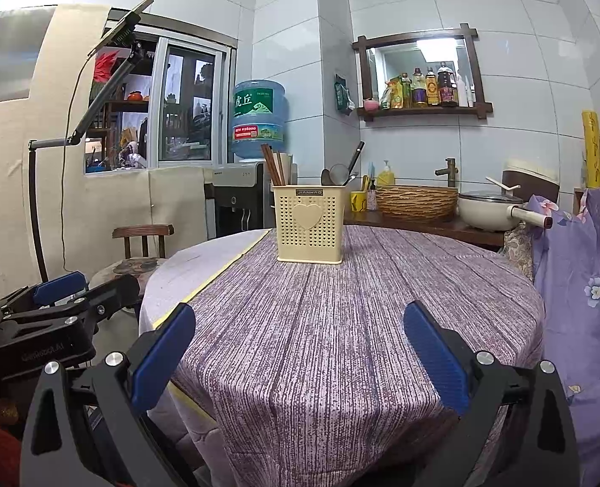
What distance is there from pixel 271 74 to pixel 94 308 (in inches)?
58.11

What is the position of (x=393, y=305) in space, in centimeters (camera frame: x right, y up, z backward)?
(12.7, -8.5, -33.5)

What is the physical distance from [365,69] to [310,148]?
66.2 centimetres

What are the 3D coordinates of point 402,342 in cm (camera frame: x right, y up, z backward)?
(10.8, -10.6, -24.9)

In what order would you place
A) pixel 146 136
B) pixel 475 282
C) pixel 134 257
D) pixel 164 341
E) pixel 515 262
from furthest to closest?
pixel 146 136
pixel 134 257
pixel 515 262
pixel 475 282
pixel 164 341

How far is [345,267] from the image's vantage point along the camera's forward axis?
1.607ft

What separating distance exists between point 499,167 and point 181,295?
1.390 meters

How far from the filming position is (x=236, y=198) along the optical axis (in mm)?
1134

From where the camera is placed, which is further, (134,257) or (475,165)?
(475,165)

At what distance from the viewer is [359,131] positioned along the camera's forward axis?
4.549 feet

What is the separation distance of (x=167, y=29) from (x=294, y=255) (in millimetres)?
1284

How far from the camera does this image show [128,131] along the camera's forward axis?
988 millimetres

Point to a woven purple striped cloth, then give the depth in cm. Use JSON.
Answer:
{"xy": [333, 337], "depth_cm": 26.8}

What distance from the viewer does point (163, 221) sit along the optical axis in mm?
1057

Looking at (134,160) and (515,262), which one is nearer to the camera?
(515,262)

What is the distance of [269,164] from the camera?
0.491m

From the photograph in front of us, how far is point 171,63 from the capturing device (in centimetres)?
96.5

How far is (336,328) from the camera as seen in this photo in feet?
0.935
